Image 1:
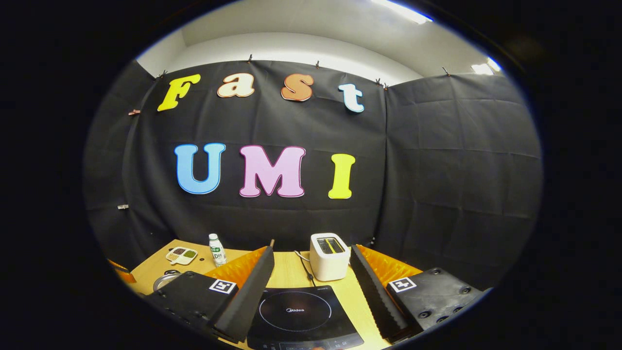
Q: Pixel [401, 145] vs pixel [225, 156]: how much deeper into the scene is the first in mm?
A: 178 millimeters
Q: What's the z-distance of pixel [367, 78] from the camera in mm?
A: 1073 millimeters
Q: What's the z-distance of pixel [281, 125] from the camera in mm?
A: 870 millimeters
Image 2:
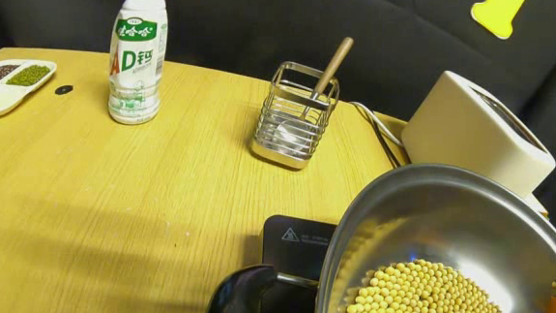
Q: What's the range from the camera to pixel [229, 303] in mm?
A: 91 millimeters
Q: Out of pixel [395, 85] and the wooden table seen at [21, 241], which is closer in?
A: The wooden table seen at [21, 241]
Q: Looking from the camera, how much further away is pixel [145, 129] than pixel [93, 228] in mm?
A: 129 millimeters
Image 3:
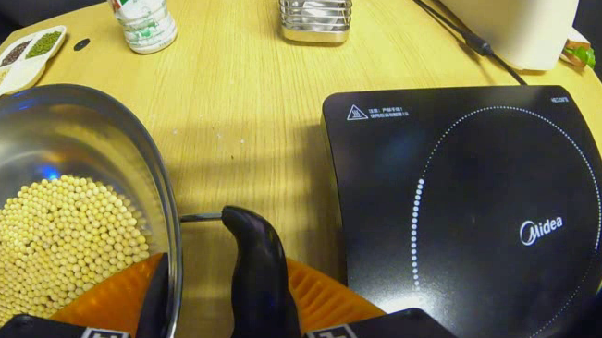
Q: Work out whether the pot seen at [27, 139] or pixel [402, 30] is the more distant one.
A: Pixel [402, 30]
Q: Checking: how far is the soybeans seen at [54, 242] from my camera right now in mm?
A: 157 millimeters
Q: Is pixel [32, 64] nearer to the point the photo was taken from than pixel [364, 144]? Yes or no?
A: No
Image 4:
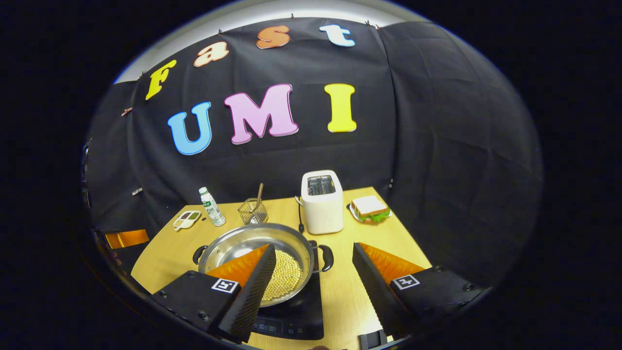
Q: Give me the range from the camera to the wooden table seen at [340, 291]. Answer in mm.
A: 282 millimeters
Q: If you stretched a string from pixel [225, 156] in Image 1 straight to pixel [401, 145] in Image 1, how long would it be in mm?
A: 1175 millimeters
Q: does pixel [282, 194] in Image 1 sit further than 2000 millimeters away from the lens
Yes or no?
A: No
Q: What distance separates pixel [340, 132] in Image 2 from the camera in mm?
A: 474 millimeters
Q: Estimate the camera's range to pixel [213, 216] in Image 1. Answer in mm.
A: 778 millimeters
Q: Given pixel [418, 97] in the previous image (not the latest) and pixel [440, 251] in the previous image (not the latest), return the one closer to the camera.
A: Pixel [440, 251] in the previous image (not the latest)
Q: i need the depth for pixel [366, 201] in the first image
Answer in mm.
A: 1052 millimeters
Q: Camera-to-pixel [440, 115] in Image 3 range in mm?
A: 191 millimeters
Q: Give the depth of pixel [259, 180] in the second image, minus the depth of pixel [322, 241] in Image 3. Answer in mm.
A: 134 millimeters
